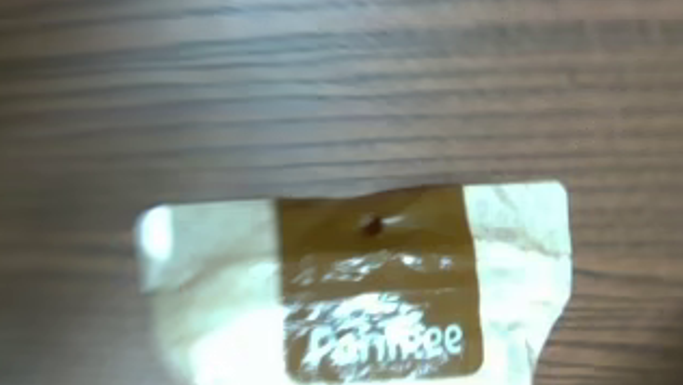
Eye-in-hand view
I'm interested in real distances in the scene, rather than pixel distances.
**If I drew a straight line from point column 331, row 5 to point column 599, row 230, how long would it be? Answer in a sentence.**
A string stretched from point column 331, row 5 to point column 599, row 230 would measure 13.3 centimetres.

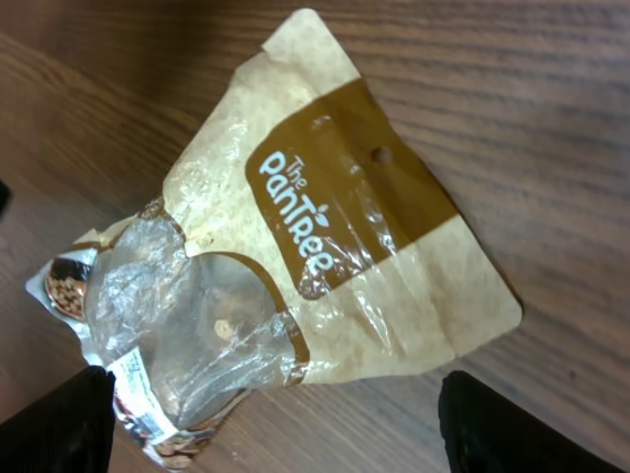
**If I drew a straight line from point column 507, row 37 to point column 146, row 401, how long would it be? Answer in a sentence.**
A string stretched from point column 507, row 37 to point column 146, row 401 would measure 22.8 centimetres.

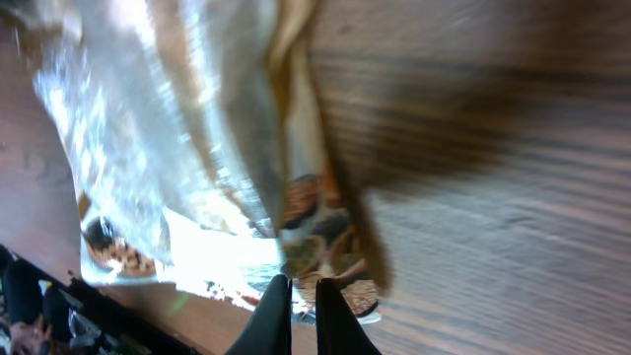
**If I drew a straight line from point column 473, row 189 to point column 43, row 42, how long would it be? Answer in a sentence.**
A string stretched from point column 473, row 189 to point column 43, row 42 would measure 19.3 centimetres.

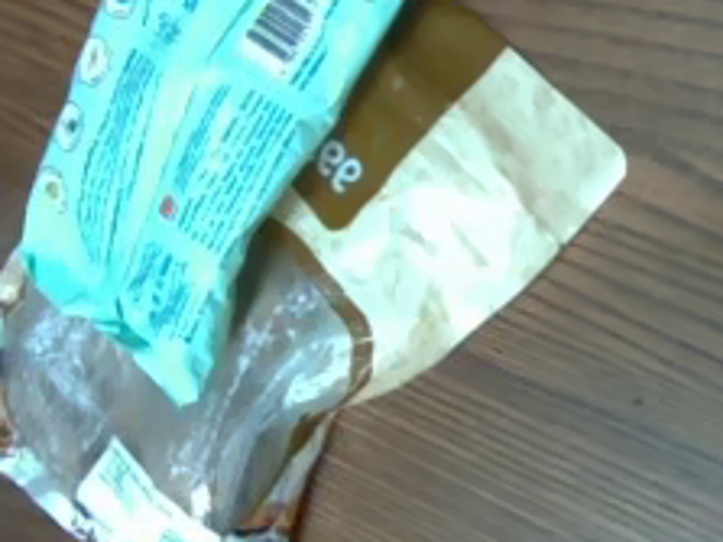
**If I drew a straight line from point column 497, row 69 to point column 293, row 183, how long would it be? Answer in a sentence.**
A string stretched from point column 497, row 69 to point column 293, row 183 would measure 6.2 centimetres.

